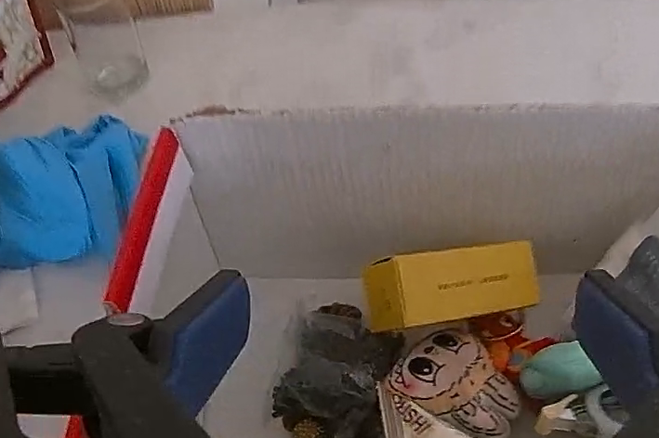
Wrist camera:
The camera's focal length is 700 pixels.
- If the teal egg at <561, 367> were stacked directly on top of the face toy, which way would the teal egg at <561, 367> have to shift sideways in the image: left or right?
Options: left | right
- left
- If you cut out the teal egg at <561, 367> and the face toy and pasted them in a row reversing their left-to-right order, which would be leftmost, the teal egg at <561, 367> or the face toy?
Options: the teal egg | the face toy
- the teal egg
